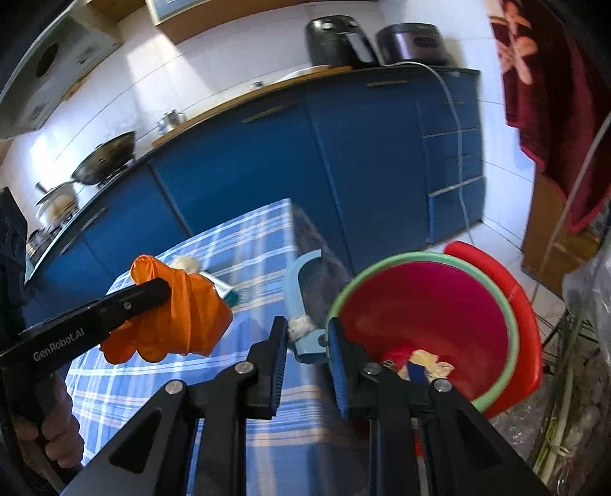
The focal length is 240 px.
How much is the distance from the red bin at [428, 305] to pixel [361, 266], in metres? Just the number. 0.570
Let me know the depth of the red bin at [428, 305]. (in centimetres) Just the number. 35.1
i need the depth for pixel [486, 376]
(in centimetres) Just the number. 22.6
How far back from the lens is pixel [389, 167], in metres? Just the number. 0.701
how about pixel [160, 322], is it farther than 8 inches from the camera No
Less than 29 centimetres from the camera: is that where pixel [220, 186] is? No
